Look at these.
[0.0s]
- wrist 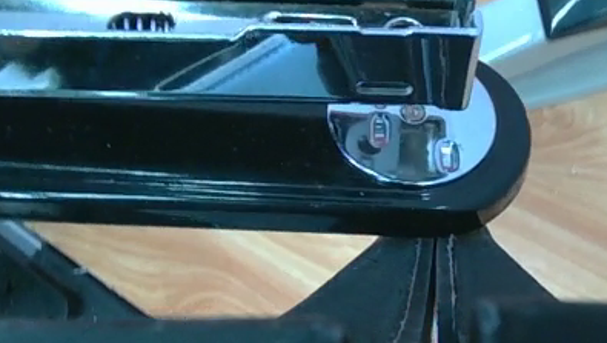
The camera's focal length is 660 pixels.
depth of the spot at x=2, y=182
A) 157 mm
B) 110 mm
B

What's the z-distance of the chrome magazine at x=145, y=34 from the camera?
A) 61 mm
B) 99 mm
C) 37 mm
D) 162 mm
B

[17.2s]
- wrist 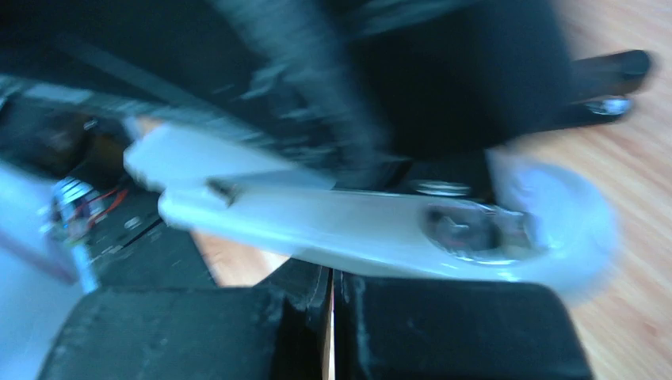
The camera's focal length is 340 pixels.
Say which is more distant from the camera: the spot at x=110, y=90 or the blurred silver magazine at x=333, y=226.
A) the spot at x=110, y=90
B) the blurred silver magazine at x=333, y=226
B

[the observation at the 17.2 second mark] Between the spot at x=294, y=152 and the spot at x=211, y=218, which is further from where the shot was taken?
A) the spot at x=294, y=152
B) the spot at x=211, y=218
B

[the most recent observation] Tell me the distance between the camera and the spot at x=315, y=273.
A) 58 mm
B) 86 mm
B

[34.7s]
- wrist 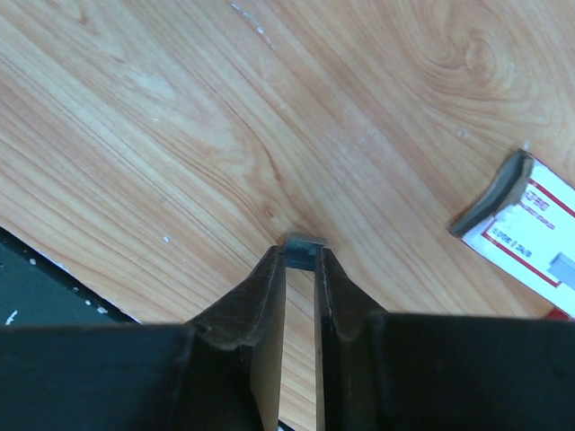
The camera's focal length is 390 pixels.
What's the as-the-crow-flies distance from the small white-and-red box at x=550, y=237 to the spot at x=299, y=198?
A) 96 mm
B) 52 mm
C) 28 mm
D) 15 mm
A

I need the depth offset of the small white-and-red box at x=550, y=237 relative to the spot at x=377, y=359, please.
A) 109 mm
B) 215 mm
A

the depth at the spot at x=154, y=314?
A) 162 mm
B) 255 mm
A

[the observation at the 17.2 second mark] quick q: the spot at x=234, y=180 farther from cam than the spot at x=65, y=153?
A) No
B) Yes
A

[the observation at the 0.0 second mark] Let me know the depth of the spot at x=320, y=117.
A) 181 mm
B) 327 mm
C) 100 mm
C

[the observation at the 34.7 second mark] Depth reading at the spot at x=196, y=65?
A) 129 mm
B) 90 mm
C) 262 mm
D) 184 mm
A

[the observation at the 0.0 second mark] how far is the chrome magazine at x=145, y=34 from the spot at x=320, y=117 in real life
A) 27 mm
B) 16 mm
A

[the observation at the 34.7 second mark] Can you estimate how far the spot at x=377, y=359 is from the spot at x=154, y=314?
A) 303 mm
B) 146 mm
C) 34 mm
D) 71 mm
B

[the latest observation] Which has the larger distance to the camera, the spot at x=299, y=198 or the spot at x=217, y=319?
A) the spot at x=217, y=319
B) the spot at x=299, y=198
B

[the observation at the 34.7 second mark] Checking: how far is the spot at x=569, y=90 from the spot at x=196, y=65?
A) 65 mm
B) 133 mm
B

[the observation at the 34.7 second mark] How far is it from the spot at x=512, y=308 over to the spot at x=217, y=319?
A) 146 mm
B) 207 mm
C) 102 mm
A

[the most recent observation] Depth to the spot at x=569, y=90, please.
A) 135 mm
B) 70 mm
A

